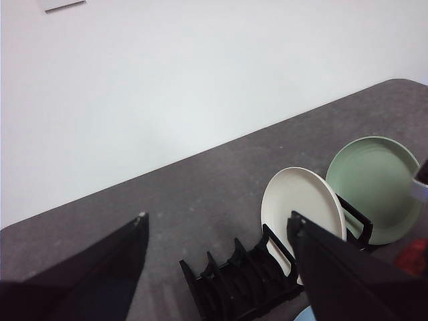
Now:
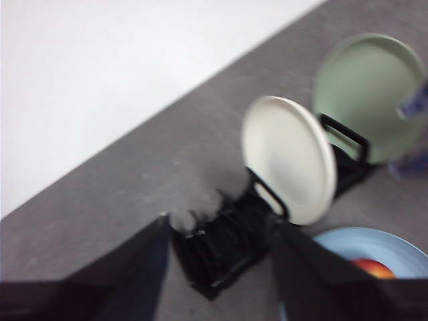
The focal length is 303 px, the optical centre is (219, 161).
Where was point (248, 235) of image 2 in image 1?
[255, 285]
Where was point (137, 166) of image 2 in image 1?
[152, 205]
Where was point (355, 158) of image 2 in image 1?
[356, 234]
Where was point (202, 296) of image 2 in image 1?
out of view
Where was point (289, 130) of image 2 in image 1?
[308, 198]
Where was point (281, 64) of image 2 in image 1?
[295, 144]
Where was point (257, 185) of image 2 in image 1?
[269, 243]
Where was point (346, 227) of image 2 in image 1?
hidden
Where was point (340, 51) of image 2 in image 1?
[353, 144]
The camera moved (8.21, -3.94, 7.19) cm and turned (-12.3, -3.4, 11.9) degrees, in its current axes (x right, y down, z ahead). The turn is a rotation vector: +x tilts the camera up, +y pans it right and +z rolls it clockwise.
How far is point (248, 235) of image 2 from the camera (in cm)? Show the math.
Same point in image 1: (255, 285)
Lens distortion: small
With the camera's turn undone = (255, 285) rotated by (12.3, 3.4, -11.9) degrees = (288, 204)
Shift in x = 288 − 248 = 40 px
Pixels from centre = 288 − 219 = 69 px
Depth = (focal length × move right − pixels from centre × move ahead) / shift = (303 × 8.21 − 69 × 7.19) / 40 = (2487.63 − 496.11) / 40 = 1991.52 / 40 = 49.8 cm
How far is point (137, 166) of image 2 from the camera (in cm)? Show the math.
Same point in image 1: (152, 205)
Lens distortion: small
With the camera's turn undone = (152, 205) rotated by (12.3, 3.4, -11.9) degrees = (175, 151)
Shift in x = 175 − 137 = 38 px
Pixels from centre = 175 − 219 = -44 px
Depth = (focal length × move right − pixels from centre × move ahead) / shift = (303 × 8.21 − (-44) × 7.19) / 38 = (2487.63 − (-316.36)) / 38 = 2803.99 / 38 = 73.8 cm
